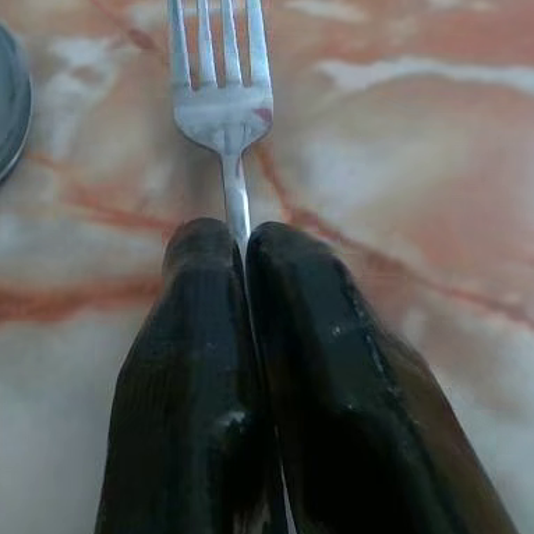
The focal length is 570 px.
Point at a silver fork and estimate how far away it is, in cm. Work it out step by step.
Pixel: (226, 117)
Endpoints: (173, 106), (273, 98)
Apparent size = sqrt((273 - 173)^2 + (106 - 98)^2) = 100 px
Physical size ≈ 2.5 cm
Depth = focal length * physical size / apparent size = 570 * 2.5 / 100 = 14.2 cm
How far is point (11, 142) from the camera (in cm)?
14.0
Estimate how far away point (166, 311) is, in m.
0.072
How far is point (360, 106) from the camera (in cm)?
13.5
